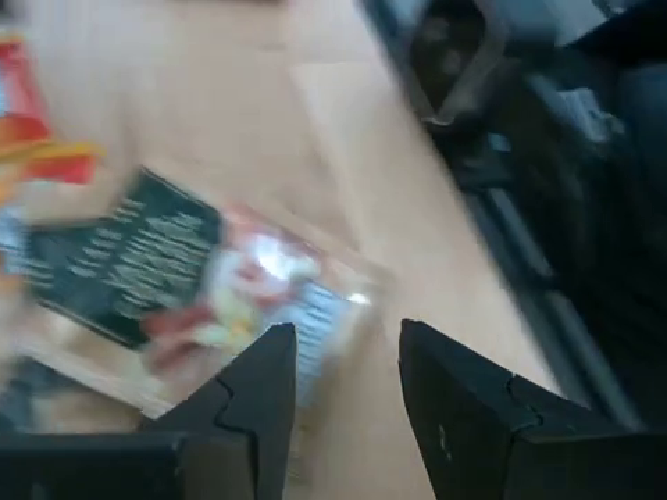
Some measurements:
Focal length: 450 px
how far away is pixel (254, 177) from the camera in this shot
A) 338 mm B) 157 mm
B)
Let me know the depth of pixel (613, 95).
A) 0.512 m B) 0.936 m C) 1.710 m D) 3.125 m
A)
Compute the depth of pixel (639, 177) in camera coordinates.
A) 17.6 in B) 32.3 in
A)
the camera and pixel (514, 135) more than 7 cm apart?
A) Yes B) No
A)
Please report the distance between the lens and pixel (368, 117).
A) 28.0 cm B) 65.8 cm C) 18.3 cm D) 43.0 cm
C)
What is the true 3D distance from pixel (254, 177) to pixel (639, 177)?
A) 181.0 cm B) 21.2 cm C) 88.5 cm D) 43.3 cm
D)
